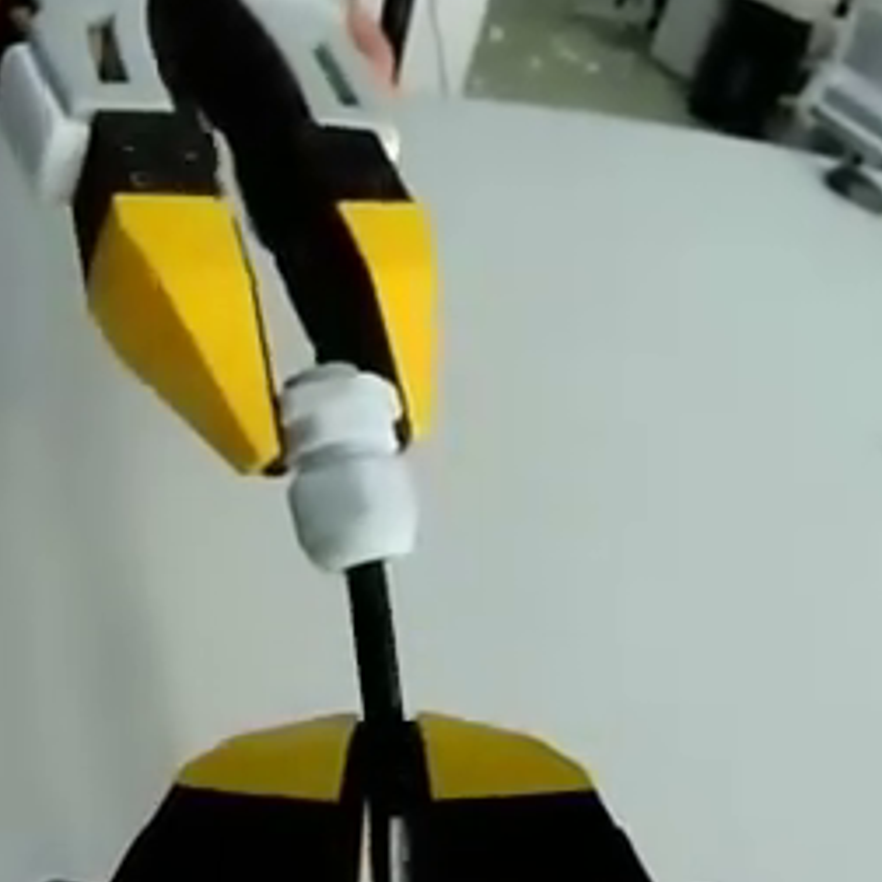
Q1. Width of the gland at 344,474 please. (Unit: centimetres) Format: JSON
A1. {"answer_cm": 1.8}

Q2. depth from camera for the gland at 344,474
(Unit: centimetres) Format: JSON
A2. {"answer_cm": 10.9}

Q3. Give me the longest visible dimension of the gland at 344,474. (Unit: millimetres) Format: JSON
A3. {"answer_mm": 32}

